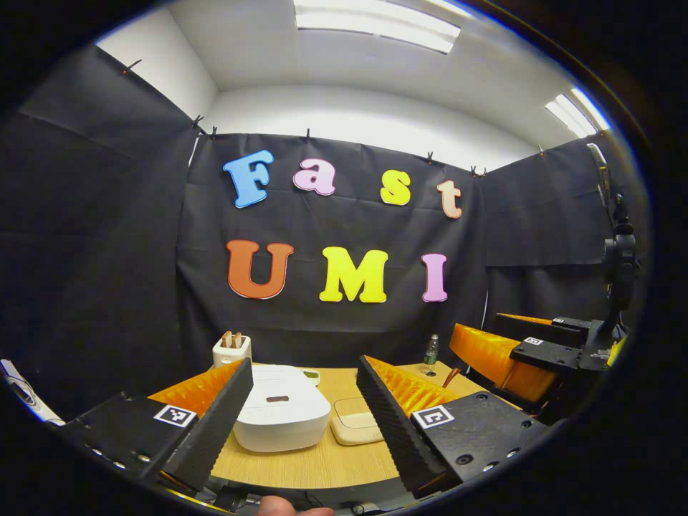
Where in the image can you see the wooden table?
(314,466)

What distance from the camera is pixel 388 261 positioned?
111.4 cm

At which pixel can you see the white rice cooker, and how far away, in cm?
(281, 416), 32.4 cm

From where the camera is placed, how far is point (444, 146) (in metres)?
1.300

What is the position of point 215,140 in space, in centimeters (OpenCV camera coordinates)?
(-67.5, -74.1, 94.7)

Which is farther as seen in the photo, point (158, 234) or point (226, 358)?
point (158, 234)

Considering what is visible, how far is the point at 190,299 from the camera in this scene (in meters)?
0.850

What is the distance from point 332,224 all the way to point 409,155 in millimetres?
681

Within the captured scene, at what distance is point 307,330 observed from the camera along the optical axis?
991 millimetres

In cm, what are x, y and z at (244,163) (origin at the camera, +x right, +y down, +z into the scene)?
(-48.6, -54.9, 98.6)

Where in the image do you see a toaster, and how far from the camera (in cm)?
[231, 354], 61.0 cm

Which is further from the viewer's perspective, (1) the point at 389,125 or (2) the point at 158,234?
(1) the point at 389,125

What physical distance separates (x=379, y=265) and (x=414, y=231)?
278 mm

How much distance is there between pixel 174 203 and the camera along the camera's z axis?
0.782 meters

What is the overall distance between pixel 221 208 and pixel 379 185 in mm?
812

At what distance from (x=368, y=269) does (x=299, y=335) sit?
0.483m

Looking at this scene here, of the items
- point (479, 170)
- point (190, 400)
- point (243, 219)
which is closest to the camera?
point (190, 400)

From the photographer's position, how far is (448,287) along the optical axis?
3.615ft

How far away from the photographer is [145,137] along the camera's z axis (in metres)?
0.515

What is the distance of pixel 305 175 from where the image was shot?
1.071m

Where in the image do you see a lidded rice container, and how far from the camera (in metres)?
(355,431), 0.460 metres
